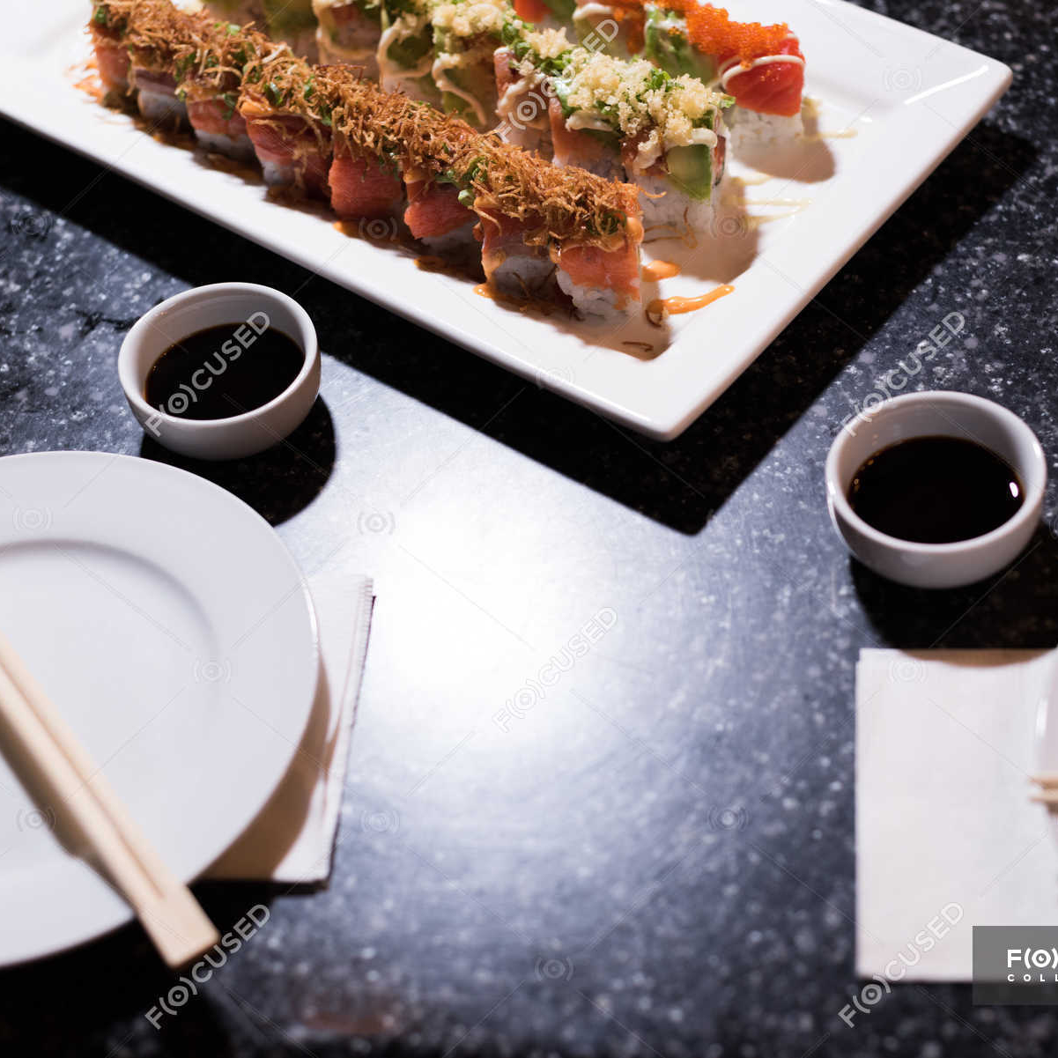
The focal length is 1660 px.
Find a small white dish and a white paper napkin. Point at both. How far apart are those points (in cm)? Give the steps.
Small white dish: at (935, 424), depth ≈ 66.7 cm
White paper napkin: at (950, 810), depth ≈ 61.6 cm
Gap in the image plane ≈ 14.6 cm
Depth gap = 66.7 - 61.6 = 5.1 cm
Total distance = √(gap in the image plane² + depth gap²) = √(14.6² + 5.1²) = 15.5 cm
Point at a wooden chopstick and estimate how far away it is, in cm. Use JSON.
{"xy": [54, 757], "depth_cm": 62.7}
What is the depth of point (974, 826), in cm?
61.2
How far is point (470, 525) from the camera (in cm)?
72.4
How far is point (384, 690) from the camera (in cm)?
67.8
